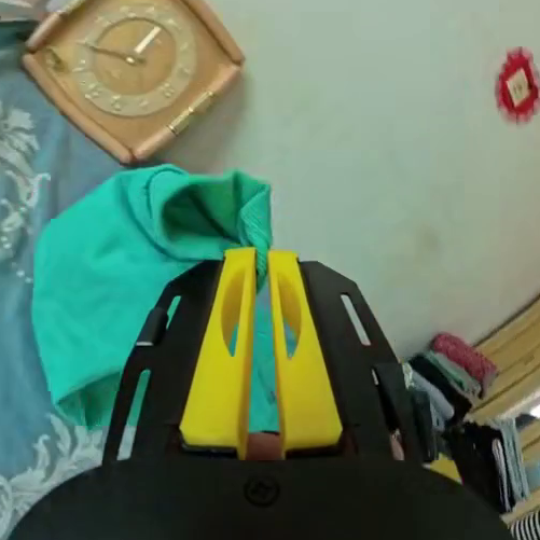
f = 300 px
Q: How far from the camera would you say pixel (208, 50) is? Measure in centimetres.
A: approx. 64.1 centimetres
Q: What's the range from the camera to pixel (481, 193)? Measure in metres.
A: approx. 1.084 metres
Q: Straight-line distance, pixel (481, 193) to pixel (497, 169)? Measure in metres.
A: approx. 0.128 metres
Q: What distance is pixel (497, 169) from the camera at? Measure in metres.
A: approx. 1.027 metres
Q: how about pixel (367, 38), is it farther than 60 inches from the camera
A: no
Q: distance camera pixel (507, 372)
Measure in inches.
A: approx. 65.3 inches
